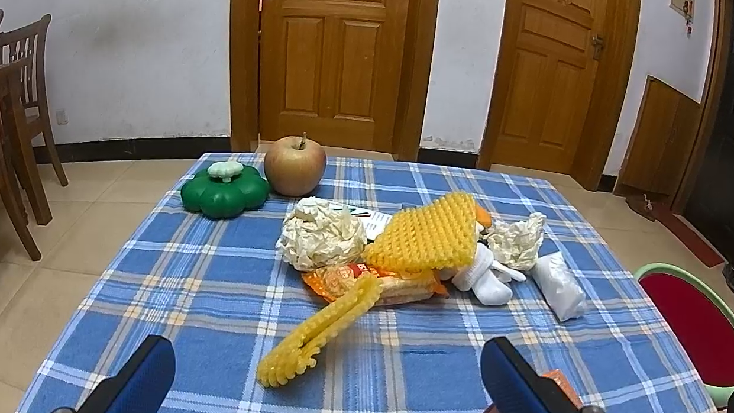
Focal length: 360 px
Width-wise, the apple comes in at 6.5 cm.
From the camera's viewpoint, the closer of the green flower-shaped container and the white packet @ (x=563, y=292) is the white packet.
